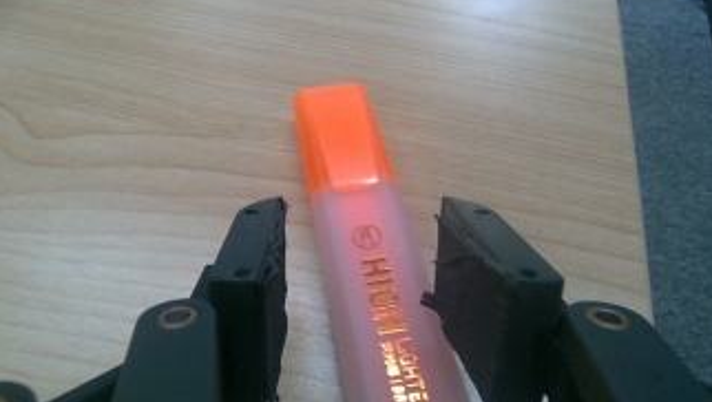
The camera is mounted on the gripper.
Input: Is pixel x=609, y=18 nearer to the camera than pixel x=558, y=241, or the other way round?
Output: pixel x=558, y=241
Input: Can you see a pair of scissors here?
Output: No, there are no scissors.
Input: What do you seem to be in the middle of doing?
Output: I seem to be lining up my open gripper to pick up a highlighter.
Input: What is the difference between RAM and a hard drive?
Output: RAM holds data temporarily while the computer is using it, whereas a hard drive keeps data even when the power is off.
Input: Could you tell me how far apart pixel x=558, y=241 and the highlighter @ x=374, y=299 really are?
Output: ~2.8in
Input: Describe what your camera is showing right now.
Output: A highlighter with a bright orange cap and a pale pinkish body lies on a light wood-grain surface. My two dark gripper fingers are open on either side of it. Beyond the right edge of the surface there is a grey-blue, carpet-like floor.
Input: Which is the far one, the highlighter @ x=374, y=299 or pixel x=43, y=272?
Output: pixel x=43, y=272
